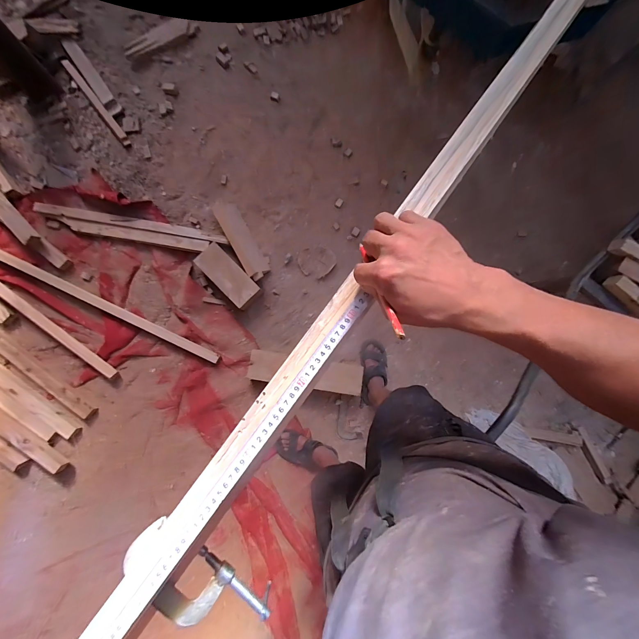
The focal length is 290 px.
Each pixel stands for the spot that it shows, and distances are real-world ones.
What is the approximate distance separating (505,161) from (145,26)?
175.7cm

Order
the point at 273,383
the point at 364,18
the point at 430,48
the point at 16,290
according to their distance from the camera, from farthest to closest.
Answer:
the point at 364,18 → the point at 16,290 → the point at 430,48 → the point at 273,383

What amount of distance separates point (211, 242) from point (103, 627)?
1147 mm

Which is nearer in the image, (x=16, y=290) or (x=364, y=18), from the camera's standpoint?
(x=16, y=290)

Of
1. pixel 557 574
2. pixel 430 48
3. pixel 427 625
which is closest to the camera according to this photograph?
pixel 557 574

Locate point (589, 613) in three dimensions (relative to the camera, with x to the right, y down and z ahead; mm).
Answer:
(142, 155, 155)

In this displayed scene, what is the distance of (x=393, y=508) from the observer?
32.8cm

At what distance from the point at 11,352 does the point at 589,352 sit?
1.77 meters

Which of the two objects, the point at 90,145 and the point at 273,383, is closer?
the point at 273,383

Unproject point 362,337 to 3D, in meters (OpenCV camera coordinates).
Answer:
(0.196, 0.082, 1.351)

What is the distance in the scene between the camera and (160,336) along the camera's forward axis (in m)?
1.20

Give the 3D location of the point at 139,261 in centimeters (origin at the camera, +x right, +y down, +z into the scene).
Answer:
(-77.3, -25.0, 126.7)

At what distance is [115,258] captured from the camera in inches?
49.60

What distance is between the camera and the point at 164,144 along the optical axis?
1.32 metres

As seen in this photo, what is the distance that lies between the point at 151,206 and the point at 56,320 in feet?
2.05

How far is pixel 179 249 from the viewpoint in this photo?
1.26 meters

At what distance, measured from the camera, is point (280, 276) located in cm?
129.8

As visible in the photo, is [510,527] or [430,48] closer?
[510,527]

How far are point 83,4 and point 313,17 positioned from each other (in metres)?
1.05

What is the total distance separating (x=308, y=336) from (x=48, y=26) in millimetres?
1921

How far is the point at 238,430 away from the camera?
337 millimetres

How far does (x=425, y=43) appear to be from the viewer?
2.584 ft

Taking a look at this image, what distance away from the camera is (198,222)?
51.48 inches
